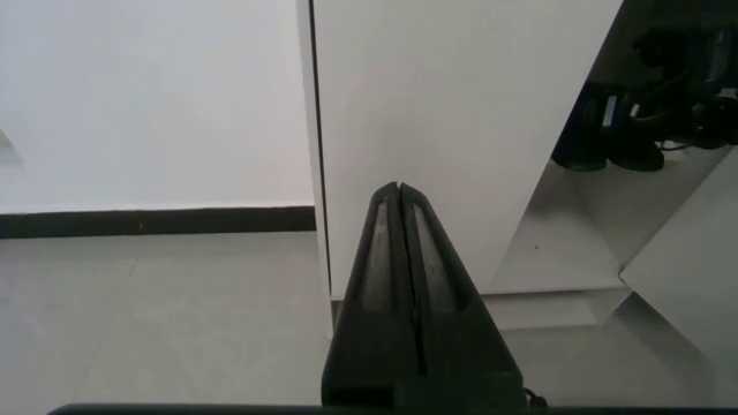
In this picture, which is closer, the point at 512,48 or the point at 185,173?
the point at 512,48

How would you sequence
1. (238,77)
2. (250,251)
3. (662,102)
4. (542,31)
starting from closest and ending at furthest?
(542,31) < (662,102) < (238,77) < (250,251)

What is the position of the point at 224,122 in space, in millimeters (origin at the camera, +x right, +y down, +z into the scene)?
(-207, -132, 543)

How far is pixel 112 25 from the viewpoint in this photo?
1.477 ft

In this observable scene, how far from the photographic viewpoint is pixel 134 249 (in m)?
0.65

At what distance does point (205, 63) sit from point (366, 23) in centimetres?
32.7

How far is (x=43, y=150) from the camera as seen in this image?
55.1 centimetres

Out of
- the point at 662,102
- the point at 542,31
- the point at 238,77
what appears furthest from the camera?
the point at 238,77

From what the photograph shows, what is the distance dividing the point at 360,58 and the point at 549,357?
0.54m

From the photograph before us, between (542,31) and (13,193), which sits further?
(13,193)

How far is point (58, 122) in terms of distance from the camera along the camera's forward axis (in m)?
0.53

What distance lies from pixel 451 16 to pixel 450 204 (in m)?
0.18

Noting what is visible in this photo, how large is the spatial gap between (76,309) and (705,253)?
2.821 ft

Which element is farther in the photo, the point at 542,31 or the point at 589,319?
the point at 589,319

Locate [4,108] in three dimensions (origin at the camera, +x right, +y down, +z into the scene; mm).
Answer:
(-497, -144, 507)

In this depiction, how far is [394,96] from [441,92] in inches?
1.41

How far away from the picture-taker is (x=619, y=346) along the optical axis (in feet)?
1.93

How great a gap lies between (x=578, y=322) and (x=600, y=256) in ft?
0.43

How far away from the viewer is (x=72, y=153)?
558 mm

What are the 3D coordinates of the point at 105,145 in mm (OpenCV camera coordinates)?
(-390, -101, 554)

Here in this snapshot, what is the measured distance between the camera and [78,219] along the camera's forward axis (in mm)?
629

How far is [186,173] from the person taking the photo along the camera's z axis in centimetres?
59.5

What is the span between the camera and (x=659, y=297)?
18.75 inches
